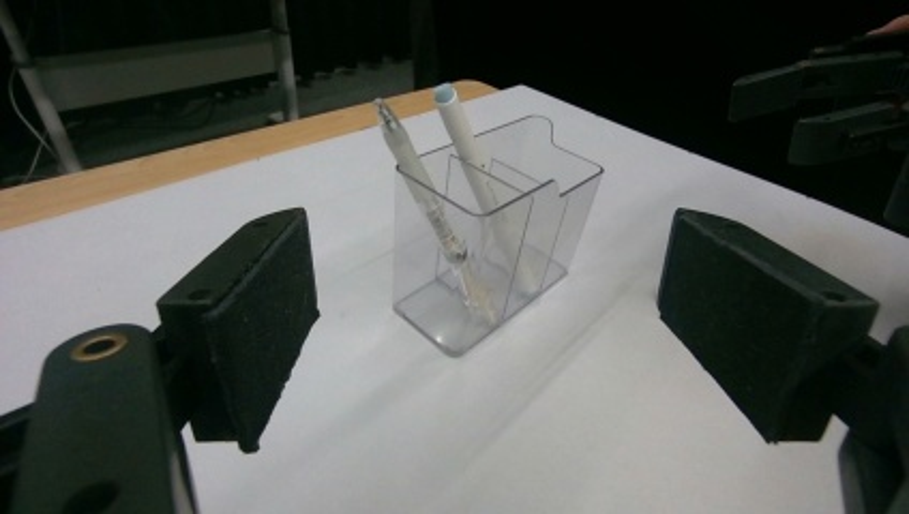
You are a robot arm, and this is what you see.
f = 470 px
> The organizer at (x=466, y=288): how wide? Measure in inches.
5.9 in
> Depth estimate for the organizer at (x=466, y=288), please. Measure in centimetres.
24.7 cm
